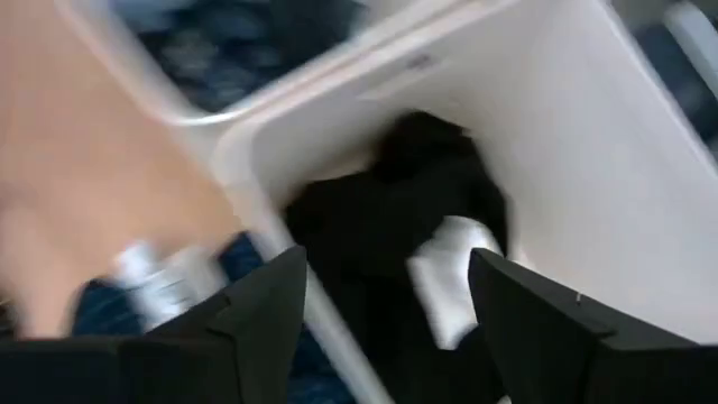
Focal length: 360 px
**Find the depth of the black garment located at (381, 213). I need it in millimetres.**
It's roughly 314 mm from the lens.

**Please tell me the depth of point (294, 294) as seen from the camera. I need it in millimetres.**
Looks like 86 mm.

**If I'm looking through this camera, how far away is point (614, 101)? I need it in millimetres.**
285 mm, roughly.

**Distance of point (380, 271) from the lens? I need it in millimetres.**
Roughly 302 mm from the viewpoint.

**Nearer to camera: point (90, 57), or point (396, 246)?**
Closer: point (396, 246)

**Quick one: depth of point (443, 235)? I need it in millimetres.**
I'd estimate 318 mm.

**Does point (647, 140) fall at a range of less than 440 mm from the camera? Reply YES or NO.**
YES

